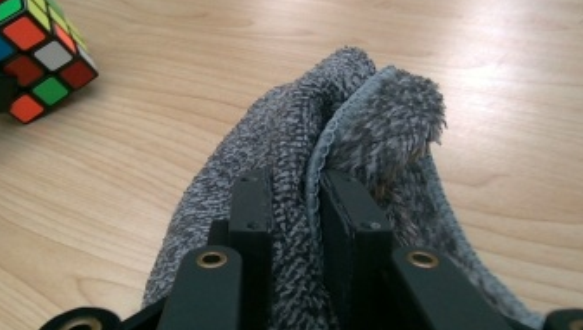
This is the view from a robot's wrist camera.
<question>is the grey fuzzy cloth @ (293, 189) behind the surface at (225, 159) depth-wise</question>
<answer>no</answer>
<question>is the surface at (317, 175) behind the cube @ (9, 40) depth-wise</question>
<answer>no</answer>
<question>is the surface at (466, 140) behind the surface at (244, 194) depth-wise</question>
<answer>yes</answer>
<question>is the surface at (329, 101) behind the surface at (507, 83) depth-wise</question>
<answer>no</answer>
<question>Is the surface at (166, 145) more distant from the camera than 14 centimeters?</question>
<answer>yes</answer>
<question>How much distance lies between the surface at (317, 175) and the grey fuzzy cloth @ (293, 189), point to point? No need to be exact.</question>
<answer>roughly 1 centimeter</answer>
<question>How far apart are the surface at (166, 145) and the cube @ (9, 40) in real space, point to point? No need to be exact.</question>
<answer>roughly 10 centimeters</answer>
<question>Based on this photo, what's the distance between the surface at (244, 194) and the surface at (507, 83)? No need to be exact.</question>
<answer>roughly 21 centimeters</answer>
